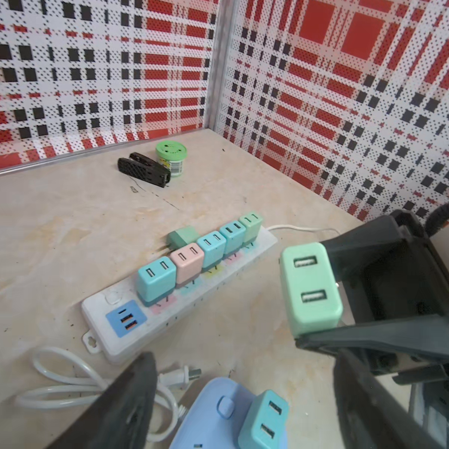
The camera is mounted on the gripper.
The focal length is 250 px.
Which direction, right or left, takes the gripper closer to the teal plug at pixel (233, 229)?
Left
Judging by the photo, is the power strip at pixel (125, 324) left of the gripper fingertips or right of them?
Left
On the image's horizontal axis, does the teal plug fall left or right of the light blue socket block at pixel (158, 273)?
Right
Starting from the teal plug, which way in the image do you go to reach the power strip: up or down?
Down
